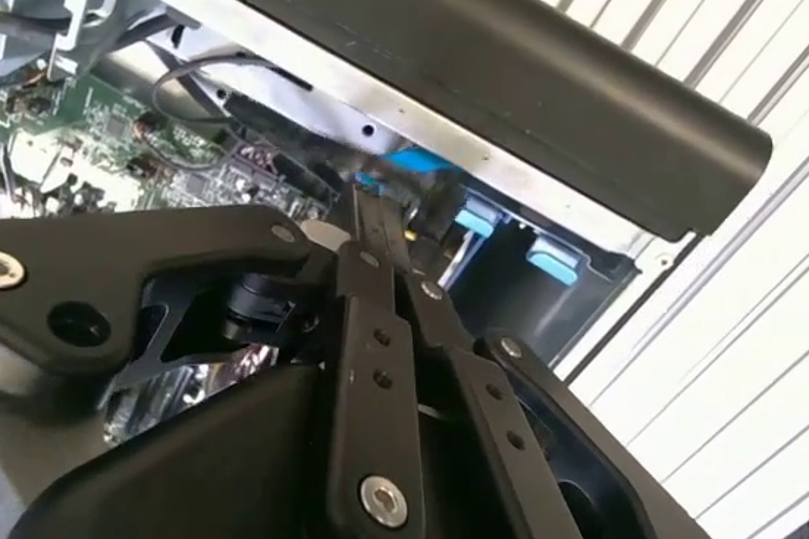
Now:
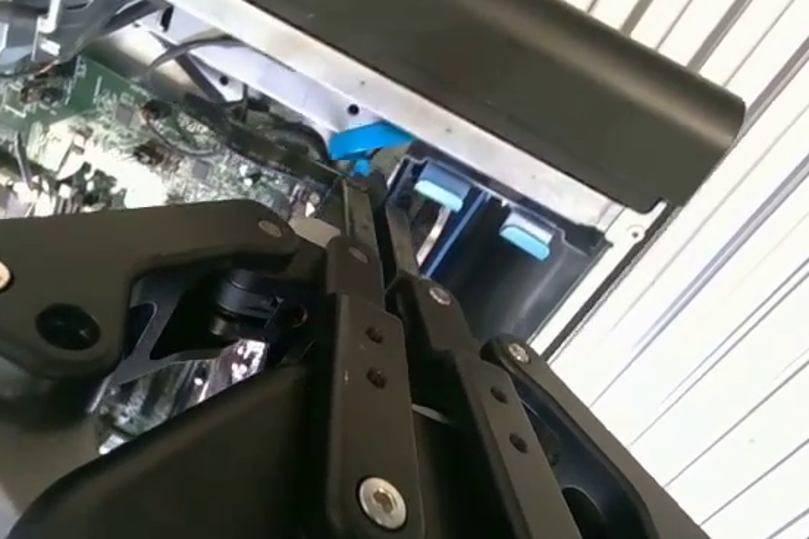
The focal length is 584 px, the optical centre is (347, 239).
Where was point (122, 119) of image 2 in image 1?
[114, 131]
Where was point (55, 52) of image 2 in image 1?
[71, 70]
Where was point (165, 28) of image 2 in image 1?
[175, 44]
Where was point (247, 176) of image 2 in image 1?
[244, 191]
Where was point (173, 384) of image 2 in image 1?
[160, 401]
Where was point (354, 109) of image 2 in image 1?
[369, 129]
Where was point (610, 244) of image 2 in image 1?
[638, 271]
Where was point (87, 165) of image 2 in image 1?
[73, 177]
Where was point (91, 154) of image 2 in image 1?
[79, 166]
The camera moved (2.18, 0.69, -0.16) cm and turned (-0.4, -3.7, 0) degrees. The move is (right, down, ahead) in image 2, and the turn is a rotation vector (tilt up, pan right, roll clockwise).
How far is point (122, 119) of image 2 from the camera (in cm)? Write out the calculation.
Match in image 1: (114, 131)
Lens distortion: small
With the camera's turn undone = (114, 131) rotated by (0.4, 3.7, 0) degrees = (156, 129)
Disparity in x = 156 − 122 = 34 px
Pixels from centre = 156 − 347 = -191 px
Depth = (focal length × move right − pixels from centre × move ahead) / disparity = (584 × 2.18 − (-191) × (-0.16)) / 34 = (1273.12 − 30.56) / 34 = 1242.56 / 34 = 36.5 cm
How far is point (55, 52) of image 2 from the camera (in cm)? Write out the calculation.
Match in image 1: (71, 70)
Lens distortion: small
With the camera's turn undone = (71, 70) rotated by (0.4, 3.7, 0) degrees = (115, 70)
Disparity in x = 115 − 55 = 60 px
Pixels from centre = 115 − 347 = -232 px
Depth = (focal length × move right − pixels from centre × move ahead) / disparity = (584 × 2.18 − (-232) × (-0.16)) / 60 = (1273.12 − 37.12) / 60 = 1236 / 60 = 20.6 cm
